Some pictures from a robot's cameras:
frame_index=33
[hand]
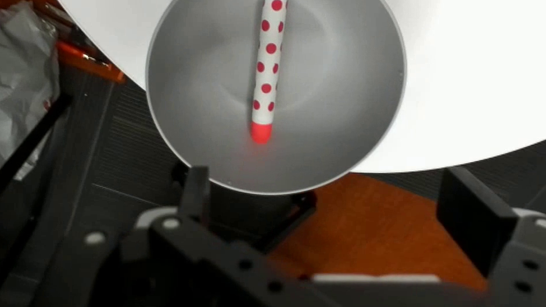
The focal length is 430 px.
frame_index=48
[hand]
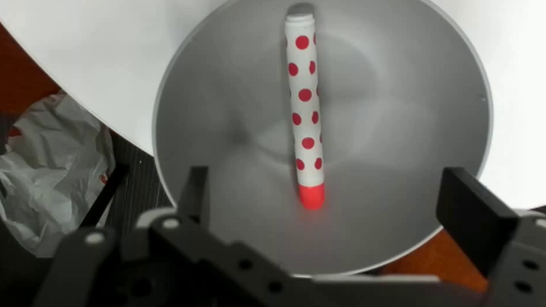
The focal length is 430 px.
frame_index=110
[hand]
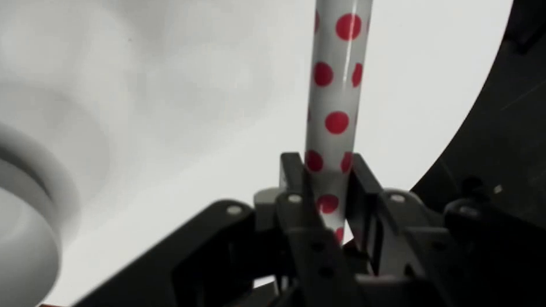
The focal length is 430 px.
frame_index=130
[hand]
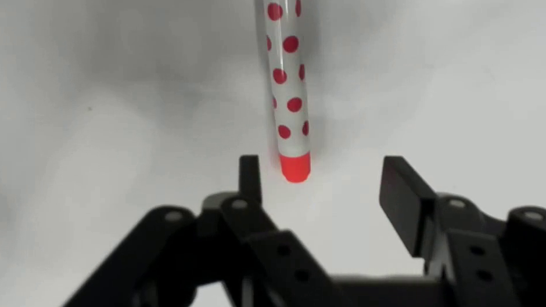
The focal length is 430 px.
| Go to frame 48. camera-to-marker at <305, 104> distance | 242 millimeters. |
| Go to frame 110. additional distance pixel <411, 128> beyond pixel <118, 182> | 61 millimeters. |
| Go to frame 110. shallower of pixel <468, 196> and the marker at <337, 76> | The marker at <337, 76>. |
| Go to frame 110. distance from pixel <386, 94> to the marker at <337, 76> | 291 millimeters. |
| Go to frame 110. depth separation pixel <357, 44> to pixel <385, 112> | 291 millimeters. |
